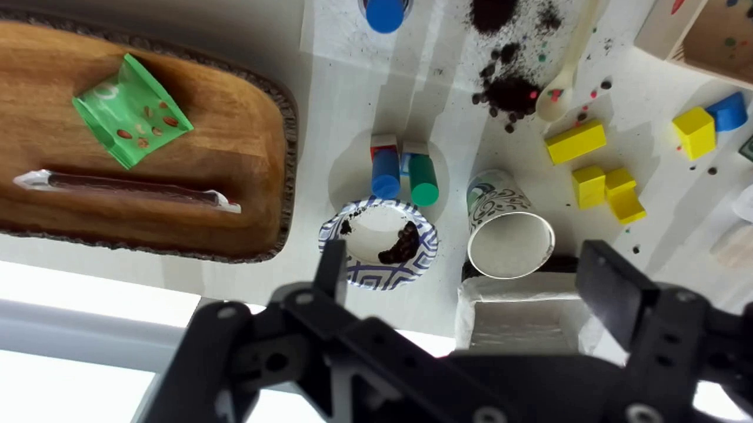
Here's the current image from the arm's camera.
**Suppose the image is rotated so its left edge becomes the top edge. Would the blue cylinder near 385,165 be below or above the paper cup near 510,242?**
Above

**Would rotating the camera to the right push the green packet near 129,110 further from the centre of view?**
Yes

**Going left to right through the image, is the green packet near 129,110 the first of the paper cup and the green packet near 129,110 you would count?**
Yes

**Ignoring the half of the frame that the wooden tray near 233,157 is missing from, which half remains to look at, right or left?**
Left

